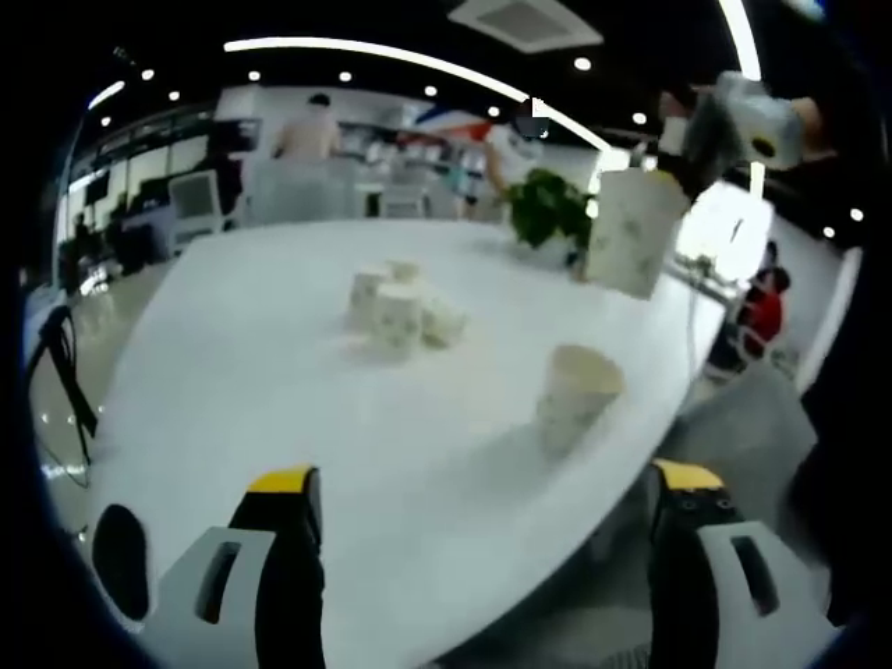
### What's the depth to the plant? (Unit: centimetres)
76.7

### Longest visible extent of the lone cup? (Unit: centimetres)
9.1

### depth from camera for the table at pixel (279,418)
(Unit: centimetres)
23.0

